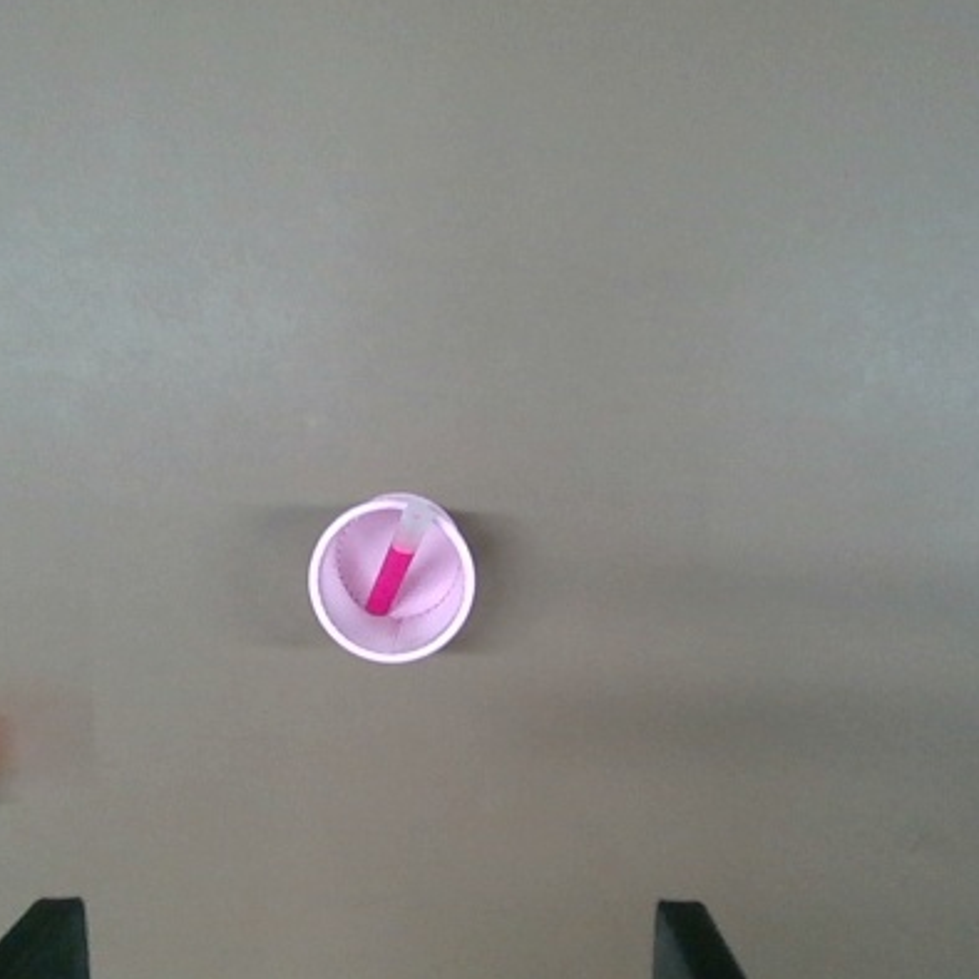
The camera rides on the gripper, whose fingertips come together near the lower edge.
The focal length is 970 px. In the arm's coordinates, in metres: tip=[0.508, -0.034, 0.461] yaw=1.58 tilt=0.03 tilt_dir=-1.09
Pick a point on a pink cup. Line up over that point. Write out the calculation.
Pink cup: pixel (408, 629)
Where the gripper would land: (432, 643)
Offset right in the image ~ -0.016 m
Offset up in the image ~ 0.001 m
Image right, in the arm's axes = (cos(yaw), sin(yaw)) = (cos(1.58), sin(1.58)) = (-0.009, 1.000)
Image up, in the arm's axes = (-sin(yaw), cos(yaw)) = (-1.000, -0.009)
Move = offset right * image right + offset up * image up = -0.016 * (-0.009, 1.000) + 0.001 * (-1.000, -0.009) = (-0.001, -0.016) m
Target = tip + move = (0.508, -0.034) + (-0.001, -0.016) = (0.507, -0.050) m
Distance to move = sqrt((-0.001)**2 + (-0.016)**2) = 0.016 m
Already lined up (within 0.02 m)? 0.016 < 0.02, so yes
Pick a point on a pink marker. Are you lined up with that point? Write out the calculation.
Pink marker: pixel (418, 518)
Where the gripper would land: (432, 643)
Offset right in the image ~ -0.007 m
Offset up in the image ~ 0.068 m
Image right, in the arm's axes = (cos(yaw), sin(yaw)) = (cos(1.58), sin(1.58)) = (-0.009, 1.000)
Image up, in the arm's axes = (-sin(yaw), cos(yaw)) = (-1.000, -0.009)
Move = offset right * image right + offset up * image up = -0.007 * (-0.009, 1.000) + 0.068 * (-1.000, -0.009) = (-0.068, -0.008) m
Target = tip + move = (0.508, -0.034) + (-0.068, -0.008) = (0.440, -0.042) m
Distance to move = sqrt((-0.068)**2 + (-0.008)**2) = 0.068 m
Lined up (within 0.02 m)? 0.068 >= 0.02, so no
